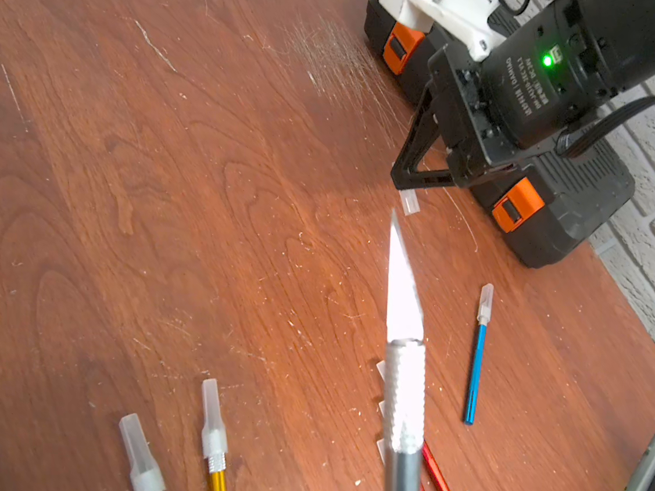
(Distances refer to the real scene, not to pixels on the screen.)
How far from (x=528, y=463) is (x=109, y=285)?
0.338 meters

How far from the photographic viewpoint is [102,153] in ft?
1.005

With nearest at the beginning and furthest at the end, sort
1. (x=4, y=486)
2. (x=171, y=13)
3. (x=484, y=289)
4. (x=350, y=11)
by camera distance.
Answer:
1. (x=4, y=486)
2. (x=484, y=289)
3. (x=171, y=13)
4. (x=350, y=11)

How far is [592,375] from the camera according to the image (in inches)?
15.20

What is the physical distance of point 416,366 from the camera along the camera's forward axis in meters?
0.074

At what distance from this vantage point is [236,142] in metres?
0.356

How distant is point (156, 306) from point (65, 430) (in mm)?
74

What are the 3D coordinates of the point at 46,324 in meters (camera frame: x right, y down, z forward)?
(-0.146, 0.041, 0.239)

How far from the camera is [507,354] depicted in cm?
35.2

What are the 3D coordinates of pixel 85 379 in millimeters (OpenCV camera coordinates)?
(-125, 68, 230)

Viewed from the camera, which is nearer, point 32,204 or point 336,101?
point 32,204

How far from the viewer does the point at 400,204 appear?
39.8 centimetres

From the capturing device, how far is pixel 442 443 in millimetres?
278

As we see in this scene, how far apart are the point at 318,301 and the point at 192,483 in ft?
0.445

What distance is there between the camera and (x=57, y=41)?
34.2 centimetres

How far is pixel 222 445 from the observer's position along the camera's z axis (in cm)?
22.3

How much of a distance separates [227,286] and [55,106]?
15.9 centimetres

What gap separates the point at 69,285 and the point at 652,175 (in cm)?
68.4

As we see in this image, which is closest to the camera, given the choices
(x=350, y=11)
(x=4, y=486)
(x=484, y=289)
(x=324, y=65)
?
(x=4, y=486)

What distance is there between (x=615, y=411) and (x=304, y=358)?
36.7 centimetres

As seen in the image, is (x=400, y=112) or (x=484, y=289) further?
(x=400, y=112)

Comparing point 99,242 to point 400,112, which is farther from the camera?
point 400,112

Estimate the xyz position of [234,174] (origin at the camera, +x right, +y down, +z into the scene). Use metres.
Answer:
(-0.069, -0.050, 0.338)
